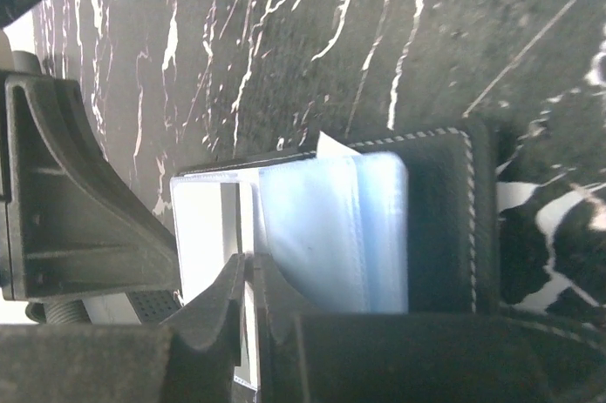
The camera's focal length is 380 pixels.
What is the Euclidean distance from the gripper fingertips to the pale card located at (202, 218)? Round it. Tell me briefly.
The distance separating the pale card located at (202, 218) from the fingertips is 3 centimetres.
